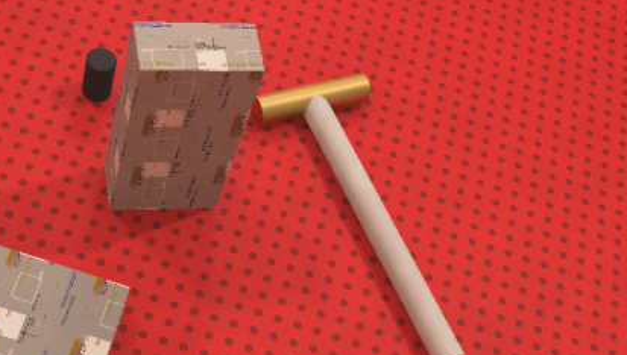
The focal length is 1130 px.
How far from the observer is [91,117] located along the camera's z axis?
97.0 centimetres

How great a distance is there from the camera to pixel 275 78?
1.049m

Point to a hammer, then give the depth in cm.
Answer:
(363, 199), 96.8 cm

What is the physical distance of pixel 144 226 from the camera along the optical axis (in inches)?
36.33

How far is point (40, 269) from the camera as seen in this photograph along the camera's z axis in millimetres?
840

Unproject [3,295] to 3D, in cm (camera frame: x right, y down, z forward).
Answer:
(-22.9, 8.7, 82.0)

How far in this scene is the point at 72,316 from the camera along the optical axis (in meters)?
0.825

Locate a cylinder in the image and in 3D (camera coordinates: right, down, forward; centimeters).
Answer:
[99, 75], at (-18.1, -8.7, 94.8)

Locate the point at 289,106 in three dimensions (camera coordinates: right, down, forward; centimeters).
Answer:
(-2.2, -6.3, 100.4)

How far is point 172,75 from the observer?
78.8 centimetres

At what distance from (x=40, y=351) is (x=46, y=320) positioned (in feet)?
0.082

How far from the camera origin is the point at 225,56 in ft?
2.631

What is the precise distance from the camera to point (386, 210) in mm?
973
